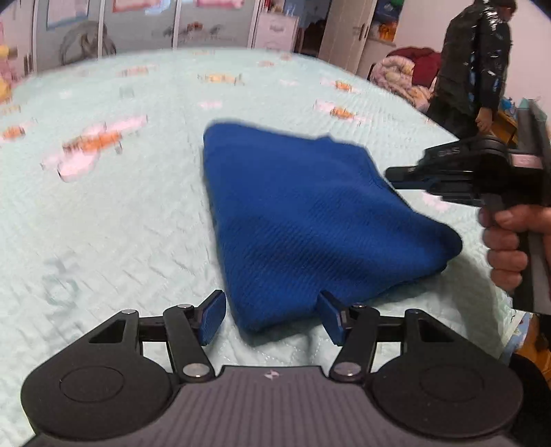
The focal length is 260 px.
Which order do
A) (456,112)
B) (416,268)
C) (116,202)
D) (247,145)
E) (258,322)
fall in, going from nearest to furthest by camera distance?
1. (258,322)
2. (416,268)
3. (116,202)
4. (247,145)
5. (456,112)

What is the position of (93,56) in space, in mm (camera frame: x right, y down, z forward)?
(-1498, -1493, 1367)

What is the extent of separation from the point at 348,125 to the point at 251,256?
42.5 centimetres

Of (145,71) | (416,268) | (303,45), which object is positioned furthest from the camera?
(303,45)

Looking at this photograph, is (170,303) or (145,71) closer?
(170,303)

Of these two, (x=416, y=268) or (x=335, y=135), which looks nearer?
(x=416, y=268)

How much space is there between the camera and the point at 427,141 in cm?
54.5

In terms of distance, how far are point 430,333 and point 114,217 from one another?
0.796 feet

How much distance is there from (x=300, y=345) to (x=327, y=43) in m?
3.51

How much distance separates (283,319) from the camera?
0.493 feet

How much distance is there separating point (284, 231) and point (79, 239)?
17.6cm

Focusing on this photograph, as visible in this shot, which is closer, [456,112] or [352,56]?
[456,112]

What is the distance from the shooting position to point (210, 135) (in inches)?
10.95

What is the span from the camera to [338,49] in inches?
93.09

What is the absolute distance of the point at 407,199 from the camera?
0.30 m

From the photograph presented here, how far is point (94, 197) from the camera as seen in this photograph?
214 mm

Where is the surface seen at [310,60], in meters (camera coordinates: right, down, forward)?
(0.222, -0.987, 1.208)

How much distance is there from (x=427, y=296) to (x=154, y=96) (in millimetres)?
580

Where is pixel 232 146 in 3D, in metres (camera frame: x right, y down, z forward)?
(-0.039, -0.088, 0.250)

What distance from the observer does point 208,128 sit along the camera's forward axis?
0.29 m

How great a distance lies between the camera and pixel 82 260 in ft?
0.54

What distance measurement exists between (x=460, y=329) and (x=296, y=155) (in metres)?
0.24

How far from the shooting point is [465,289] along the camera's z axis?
211 millimetres
